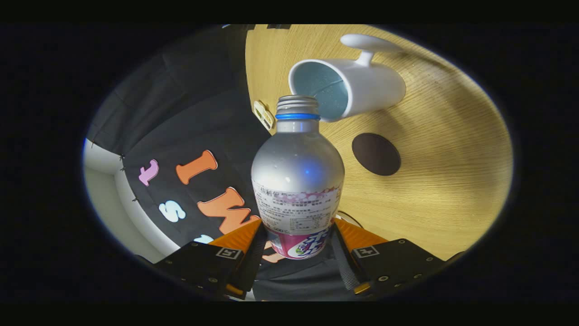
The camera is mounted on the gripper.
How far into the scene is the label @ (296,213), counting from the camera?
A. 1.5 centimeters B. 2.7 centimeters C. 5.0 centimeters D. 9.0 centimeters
D.
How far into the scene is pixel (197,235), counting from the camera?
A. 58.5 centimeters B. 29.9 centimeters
A.
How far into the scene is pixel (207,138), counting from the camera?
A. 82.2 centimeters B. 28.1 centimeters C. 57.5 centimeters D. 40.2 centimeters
C.
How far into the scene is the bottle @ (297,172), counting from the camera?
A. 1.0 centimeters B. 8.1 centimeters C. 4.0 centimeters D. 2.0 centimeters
B.
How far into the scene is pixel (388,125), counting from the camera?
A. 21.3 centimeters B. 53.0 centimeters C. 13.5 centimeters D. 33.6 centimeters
C.
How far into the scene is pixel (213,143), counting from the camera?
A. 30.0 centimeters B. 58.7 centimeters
B.
